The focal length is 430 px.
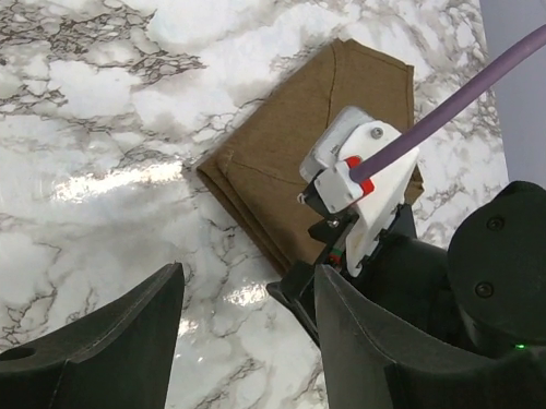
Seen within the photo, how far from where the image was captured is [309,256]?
0.419 metres

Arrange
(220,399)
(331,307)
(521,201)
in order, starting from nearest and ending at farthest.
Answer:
(331,307), (521,201), (220,399)

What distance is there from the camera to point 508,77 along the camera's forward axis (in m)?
0.727

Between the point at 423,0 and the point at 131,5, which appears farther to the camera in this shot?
the point at 423,0

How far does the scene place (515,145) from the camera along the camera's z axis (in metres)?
0.731

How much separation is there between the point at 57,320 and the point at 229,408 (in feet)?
0.534

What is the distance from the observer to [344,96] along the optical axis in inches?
18.25

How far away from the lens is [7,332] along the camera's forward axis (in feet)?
0.858

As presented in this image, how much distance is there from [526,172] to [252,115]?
1.835ft

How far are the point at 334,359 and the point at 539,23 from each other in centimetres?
77.1

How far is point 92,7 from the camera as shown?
1.034ft

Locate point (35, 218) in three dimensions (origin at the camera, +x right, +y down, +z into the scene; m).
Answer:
(-0.157, 0.009, 0.278)

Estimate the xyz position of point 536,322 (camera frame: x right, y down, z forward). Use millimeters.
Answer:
(88, 39, 141)

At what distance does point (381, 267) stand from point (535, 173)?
0.605m

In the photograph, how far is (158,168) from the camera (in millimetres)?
336

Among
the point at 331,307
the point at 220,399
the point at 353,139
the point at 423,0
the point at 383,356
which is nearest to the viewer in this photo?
the point at 383,356

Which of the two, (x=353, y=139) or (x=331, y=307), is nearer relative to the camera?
(x=331, y=307)

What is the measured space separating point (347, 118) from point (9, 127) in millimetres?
217

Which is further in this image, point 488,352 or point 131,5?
point 131,5

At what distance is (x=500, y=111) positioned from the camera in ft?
2.431

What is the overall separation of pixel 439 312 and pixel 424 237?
1.136 ft

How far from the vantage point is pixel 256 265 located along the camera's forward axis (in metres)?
0.386

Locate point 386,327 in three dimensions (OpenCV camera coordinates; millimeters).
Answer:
(24, 26, 89)
